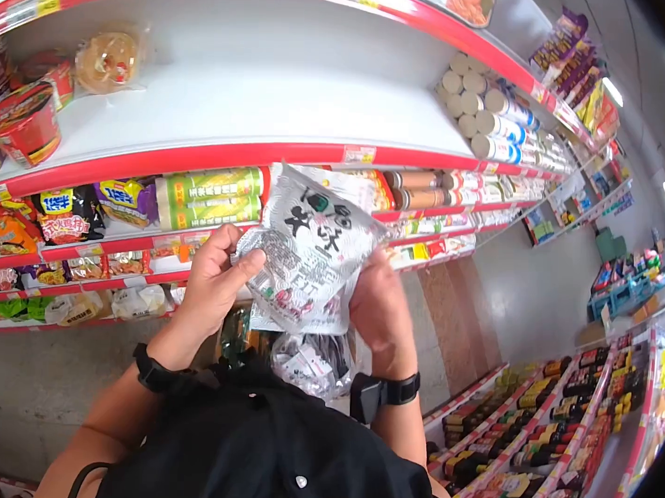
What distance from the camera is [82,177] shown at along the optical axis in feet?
1.68

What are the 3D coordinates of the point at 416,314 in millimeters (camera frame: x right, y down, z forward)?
(531, 395, 1690)

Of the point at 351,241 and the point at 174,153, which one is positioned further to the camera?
the point at 174,153

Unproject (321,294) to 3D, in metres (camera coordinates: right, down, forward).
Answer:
(-0.011, 0.047, 0.298)

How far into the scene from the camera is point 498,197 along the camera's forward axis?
45.70 inches

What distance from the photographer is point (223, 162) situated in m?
0.67

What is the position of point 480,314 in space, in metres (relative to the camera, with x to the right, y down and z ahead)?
(1.069, 0.450, 1.810)

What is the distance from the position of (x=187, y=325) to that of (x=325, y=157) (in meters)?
0.60

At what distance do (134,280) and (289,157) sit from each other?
0.82 metres

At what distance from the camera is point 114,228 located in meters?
0.53

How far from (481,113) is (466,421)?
1.40 metres

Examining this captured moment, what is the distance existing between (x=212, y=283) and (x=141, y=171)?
517 millimetres

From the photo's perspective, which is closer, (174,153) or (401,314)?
(401,314)

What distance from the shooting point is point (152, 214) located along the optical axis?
55.5cm

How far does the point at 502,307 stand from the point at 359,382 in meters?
2.03

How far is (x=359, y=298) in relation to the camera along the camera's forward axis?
1.157ft

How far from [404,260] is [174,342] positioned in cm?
151.4

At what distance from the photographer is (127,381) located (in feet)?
0.77

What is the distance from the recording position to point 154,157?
23.18 inches

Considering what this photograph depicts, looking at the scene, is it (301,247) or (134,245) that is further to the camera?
(134,245)

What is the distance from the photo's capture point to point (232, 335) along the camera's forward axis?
3.137 feet
